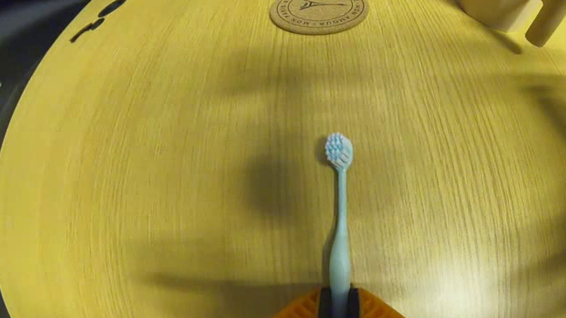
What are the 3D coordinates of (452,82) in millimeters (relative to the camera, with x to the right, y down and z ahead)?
(127, -70, 181)

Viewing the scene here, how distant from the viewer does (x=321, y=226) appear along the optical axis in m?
0.156

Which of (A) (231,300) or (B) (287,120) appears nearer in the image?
(A) (231,300)

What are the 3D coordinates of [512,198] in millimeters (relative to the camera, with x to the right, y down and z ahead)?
(151, 29, 139)

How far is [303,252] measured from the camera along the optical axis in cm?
15.2

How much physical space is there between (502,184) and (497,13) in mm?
197

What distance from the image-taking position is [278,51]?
216 millimetres

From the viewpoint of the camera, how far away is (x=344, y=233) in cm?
14.7

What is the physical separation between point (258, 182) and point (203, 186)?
0.124ft

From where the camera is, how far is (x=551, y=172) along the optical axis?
0.452ft

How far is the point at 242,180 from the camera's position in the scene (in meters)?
0.176

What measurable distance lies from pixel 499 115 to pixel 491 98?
19mm

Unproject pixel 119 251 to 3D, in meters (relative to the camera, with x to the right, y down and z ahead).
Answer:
(-0.124, 0.072, 0.170)

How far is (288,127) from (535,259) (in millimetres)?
203

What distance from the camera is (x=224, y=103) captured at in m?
0.202

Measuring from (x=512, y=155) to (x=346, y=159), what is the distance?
4.88 inches

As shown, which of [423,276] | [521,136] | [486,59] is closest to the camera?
[423,276]

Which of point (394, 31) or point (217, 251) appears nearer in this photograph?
point (217, 251)

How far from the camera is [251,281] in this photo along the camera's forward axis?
150mm

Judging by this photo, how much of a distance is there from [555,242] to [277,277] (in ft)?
0.645

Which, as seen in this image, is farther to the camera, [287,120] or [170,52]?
[170,52]

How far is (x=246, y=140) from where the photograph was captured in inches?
7.35

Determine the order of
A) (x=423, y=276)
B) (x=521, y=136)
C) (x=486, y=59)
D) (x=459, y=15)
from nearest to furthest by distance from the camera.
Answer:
(x=423, y=276), (x=521, y=136), (x=486, y=59), (x=459, y=15)
